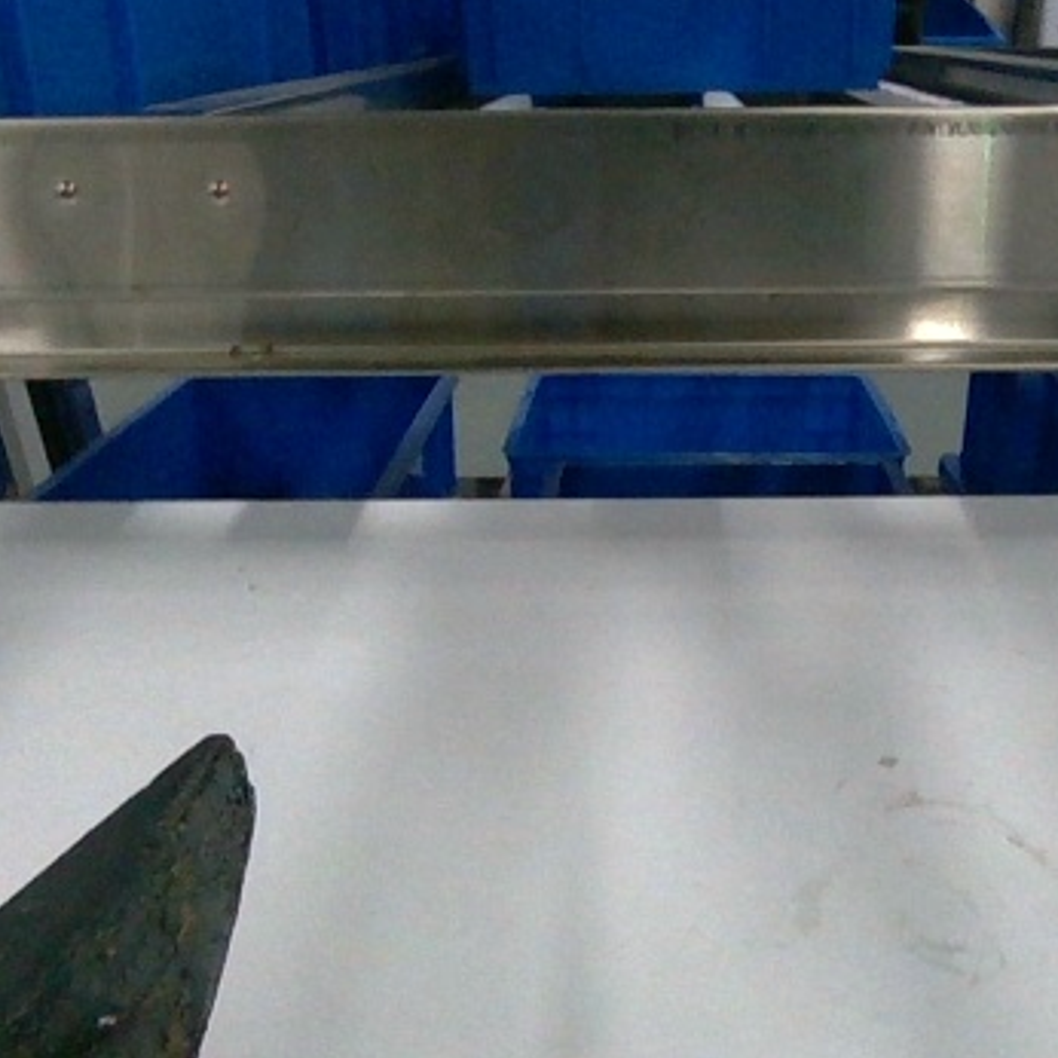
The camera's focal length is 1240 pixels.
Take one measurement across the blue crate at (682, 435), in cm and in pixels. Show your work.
True size ≈ 41.8 cm
Edges: (509, 435), (900, 435)
Apparent size = 900 - 509 = 391 px
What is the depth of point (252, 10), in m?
0.736
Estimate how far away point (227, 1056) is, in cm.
31.4
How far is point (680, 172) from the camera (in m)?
0.453
